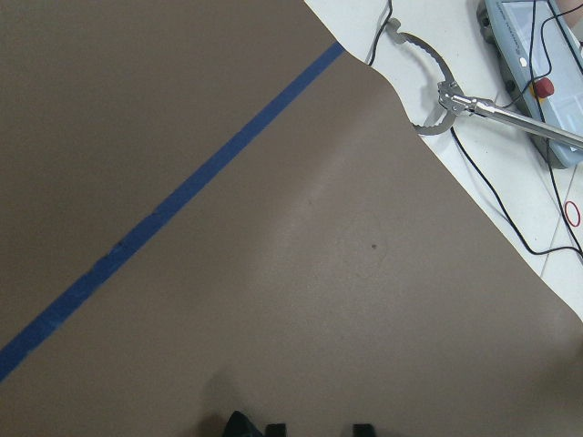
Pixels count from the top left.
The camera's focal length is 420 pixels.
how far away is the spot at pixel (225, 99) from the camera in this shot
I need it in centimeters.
~27.7 centimeters.

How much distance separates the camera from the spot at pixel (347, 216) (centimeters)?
~30.3 centimeters.

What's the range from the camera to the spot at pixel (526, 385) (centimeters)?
~35.1 centimeters.

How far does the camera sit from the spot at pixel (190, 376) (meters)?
~0.224 meters.

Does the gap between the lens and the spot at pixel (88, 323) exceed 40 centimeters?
No.

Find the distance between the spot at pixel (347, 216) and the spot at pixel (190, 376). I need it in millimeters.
~149 millimeters.

